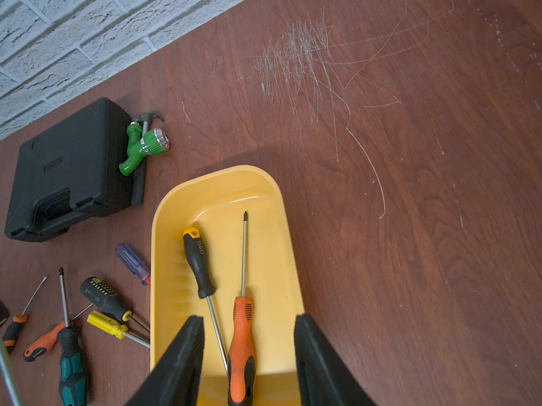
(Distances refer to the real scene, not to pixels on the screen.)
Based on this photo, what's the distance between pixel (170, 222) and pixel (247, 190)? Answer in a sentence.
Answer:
That's roughly 4.3 inches.
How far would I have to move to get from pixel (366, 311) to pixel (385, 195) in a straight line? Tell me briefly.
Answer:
Looks like 4.9 inches.
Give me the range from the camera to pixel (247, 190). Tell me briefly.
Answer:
Roughly 11.9 inches from the viewpoint.
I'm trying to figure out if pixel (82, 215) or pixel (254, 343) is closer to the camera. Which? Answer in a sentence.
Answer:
Pixel (254, 343) sits closer.
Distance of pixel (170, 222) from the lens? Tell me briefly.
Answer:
Maybe 11.4 inches.
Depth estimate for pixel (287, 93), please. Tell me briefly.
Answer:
13.8 inches.
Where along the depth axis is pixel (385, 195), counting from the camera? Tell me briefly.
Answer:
11.0 inches.
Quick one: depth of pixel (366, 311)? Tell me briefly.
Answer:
About 10.0 inches.
